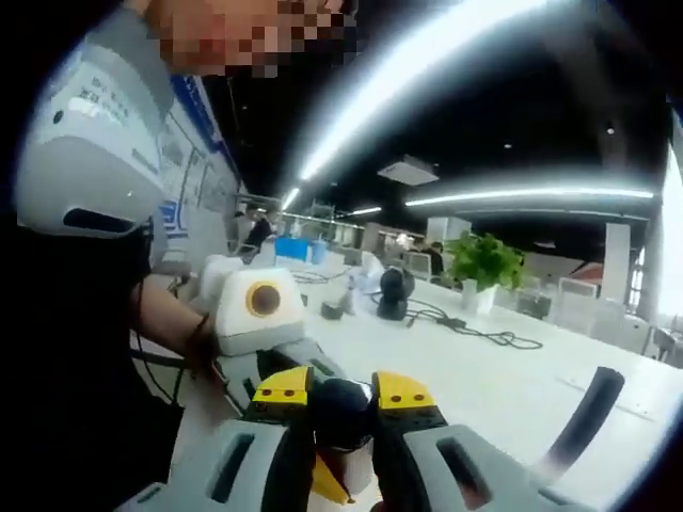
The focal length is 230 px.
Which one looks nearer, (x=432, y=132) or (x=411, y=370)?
(x=411, y=370)

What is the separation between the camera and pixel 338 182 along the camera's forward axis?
5115 millimetres

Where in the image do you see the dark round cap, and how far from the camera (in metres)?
(342, 414), 0.078 metres

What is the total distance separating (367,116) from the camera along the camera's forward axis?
2499mm

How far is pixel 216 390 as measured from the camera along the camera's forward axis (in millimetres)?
180

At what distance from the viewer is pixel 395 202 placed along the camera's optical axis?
5164 mm

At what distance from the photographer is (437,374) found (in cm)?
31.0

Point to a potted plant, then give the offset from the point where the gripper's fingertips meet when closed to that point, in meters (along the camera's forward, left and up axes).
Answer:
(486, 261), offset (0.581, -0.466, 0.060)

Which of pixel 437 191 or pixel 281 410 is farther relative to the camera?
pixel 437 191

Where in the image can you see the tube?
[587, 421]

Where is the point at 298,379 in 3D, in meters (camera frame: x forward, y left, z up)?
(0.087, 0.023, -0.050)

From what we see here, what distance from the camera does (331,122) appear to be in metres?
2.71

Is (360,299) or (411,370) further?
(360,299)

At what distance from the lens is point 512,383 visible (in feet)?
0.89

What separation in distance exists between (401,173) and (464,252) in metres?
3.41

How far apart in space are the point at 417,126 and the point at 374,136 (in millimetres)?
721

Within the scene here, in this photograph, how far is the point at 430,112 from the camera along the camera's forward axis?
6.996 feet

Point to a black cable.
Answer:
(455,322)

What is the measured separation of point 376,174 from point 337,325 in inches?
172.22

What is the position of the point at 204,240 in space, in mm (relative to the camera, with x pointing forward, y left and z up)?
(1019, 790, 120)

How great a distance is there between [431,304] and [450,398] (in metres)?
0.61
